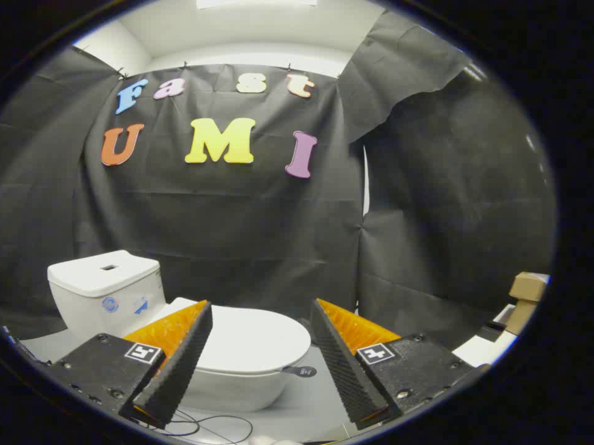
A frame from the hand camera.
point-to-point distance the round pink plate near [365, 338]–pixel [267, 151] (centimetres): Can't see any round pink plate
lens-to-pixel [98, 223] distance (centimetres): 78
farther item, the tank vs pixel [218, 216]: pixel [218, 216]
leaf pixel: Not in this picture
